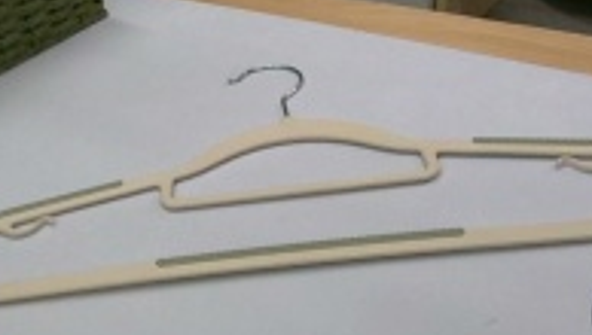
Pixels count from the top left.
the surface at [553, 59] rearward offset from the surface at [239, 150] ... 3.8 inches
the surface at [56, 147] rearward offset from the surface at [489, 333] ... 5.4 inches
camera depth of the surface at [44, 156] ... 16.2 inches
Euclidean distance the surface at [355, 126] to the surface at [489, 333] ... 6.4 inches
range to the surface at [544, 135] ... 15.3 inches
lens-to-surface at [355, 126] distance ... 16.0 inches
